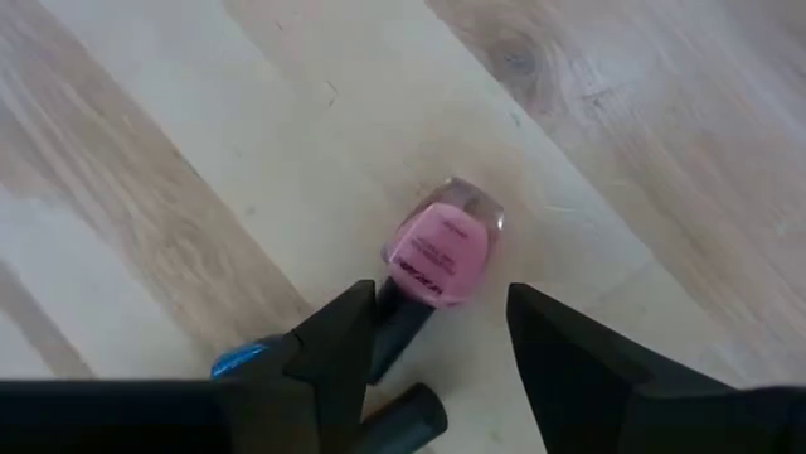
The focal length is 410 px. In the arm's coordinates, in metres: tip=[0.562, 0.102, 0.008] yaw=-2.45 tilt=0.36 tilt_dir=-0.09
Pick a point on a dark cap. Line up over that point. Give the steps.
Dark cap: pixel (397, 323)
Spot straight below the gripper: (443, 297)
Offset right in the image: about -0.015 m
Offset up in the image: about -0.010 m
Image right, in the arm's axes = (cos(yaw), sin(yaw)) = (cos(-2.45), sin(-2.45)) = (-0.770, -0.638)
Image up, in the arm's axes = (-sin(yaw), cos(yaw)) = (0.638, -0.770)
Move = offset right * image right + offset up * image up = -0.015 * (-0.770, -0.638) + (-0.010) * (0.638, -0.770) = (0.005, 0.017) m
New position = tip + move = (0.562, 0.102) + (0.005, 0.017) = (0.567, 0.119) m
Distance to move = sqrt(0.005^2 + 0.017^2) = 0.018 m
Already lined up (within 0.02 m)? 0.018 < 0.02, so yes
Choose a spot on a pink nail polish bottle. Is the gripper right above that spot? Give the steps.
Pink nail polish bottle: pixel (440, 250)
Spot straight below the gripper: (443, 297)
Offset right in the image: about -0.001 m
Offset up in the image: about 0.013 m
Image right, in the arm's axes = (cos(yaw), sin(yaw)) = (cos(-2.45), sin(-2.45)) = (-0.770, -0.638)
Image up, in the arm's axes = (-sin(yaw), cos(yaw)) = (0.638, -0.770)
Move = offset right * image right + offset up * image up = -0.001 * (-0.770, -0.638) + 0.013 * (0.638, -0.770) = (0.009, -0.009) m
New position = tip + move = (0.562, 0.102) + (0.009, -0.009) = (0.571, 0.093) m
Distance to move = sqrt(0.009^2 + (-0.009)^2) = 0.013 m
Lined up (within 0.02 m)? 0.013 < 0.02, so yes
